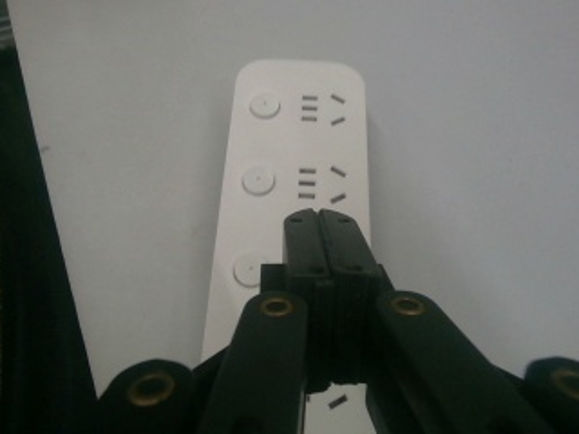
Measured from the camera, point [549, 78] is 26.1 cm away.
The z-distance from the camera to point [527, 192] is 22.6 cm.
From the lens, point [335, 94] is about 20.3 cm away.
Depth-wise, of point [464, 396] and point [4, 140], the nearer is point [464, 396].
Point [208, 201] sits 21.1 cm from the camera.
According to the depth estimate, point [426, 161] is 23.0 cm from the camera.
